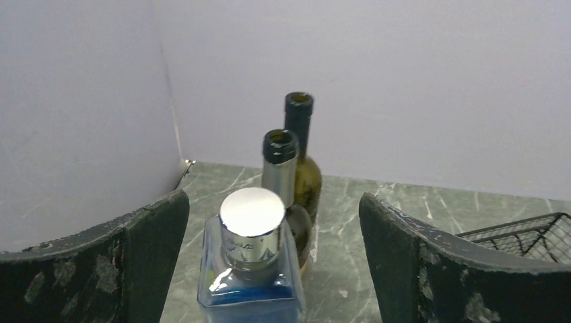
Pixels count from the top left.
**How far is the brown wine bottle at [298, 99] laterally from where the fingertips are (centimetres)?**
Right: 1.9 centimetres.

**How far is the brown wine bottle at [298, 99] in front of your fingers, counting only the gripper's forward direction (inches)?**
~6.1 inches.

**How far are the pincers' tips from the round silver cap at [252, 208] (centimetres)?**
~1.2 centimetres.

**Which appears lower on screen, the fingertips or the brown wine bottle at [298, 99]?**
The fingertips.

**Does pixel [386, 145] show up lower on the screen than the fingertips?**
No.

